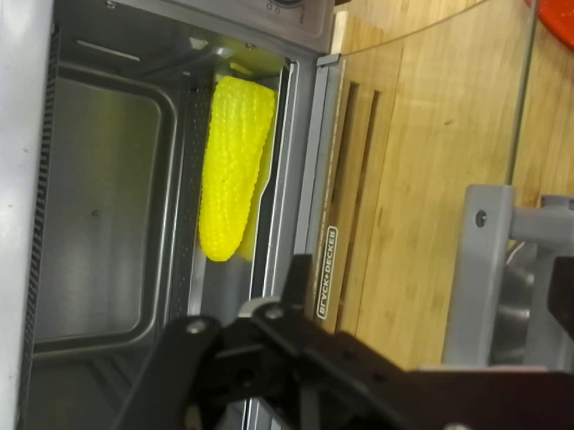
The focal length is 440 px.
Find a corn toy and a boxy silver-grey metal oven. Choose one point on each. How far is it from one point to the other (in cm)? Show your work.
Corn toy: at (233, 174), depth ≈ 36.1 cm
Boxy silver-grey metal oven: at (98, 191), depth ≈ 46.8 cm
Gap across the image ≈ 17.2 cm
Depth gap = 46.8 - 36.1 = 10.7 cm
Distance = √(gap across the image² + depth gap²) = √(17.2² + 10.7²) = 20.3 cm
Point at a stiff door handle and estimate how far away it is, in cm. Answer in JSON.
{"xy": [555, 244], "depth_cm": 18.7}
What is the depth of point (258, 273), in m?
0.34
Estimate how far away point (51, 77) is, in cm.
26.1
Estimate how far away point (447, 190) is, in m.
0.30
